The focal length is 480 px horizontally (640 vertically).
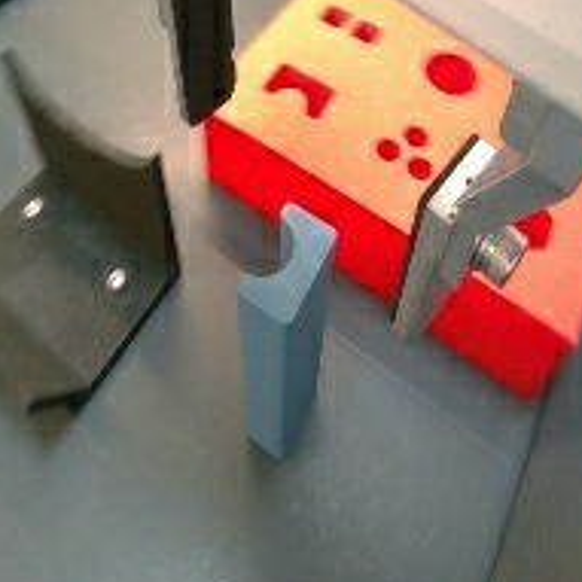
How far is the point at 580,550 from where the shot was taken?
0.660 ft

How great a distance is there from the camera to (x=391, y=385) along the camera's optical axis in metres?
0.27

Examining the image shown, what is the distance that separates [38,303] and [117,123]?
0.427 ft

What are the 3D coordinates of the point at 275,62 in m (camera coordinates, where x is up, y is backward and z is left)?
(0.113, -0.310, 0.010)

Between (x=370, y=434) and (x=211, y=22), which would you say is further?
(x=370, y=434)

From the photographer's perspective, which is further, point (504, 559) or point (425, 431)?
point (425, 431)

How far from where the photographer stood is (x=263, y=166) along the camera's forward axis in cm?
28.8

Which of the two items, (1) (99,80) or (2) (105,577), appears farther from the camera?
(1) (99,80)

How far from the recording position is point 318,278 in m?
0.18

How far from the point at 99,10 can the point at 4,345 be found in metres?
0.28

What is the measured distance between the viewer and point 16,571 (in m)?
0.22

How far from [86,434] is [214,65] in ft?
0.56

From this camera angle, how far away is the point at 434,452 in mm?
252

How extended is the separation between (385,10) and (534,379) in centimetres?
21.5

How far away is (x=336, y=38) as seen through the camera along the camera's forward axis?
0.32 meters

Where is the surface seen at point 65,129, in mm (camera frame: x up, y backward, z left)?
(70, -268, 130)

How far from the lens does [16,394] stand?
0.717 ft

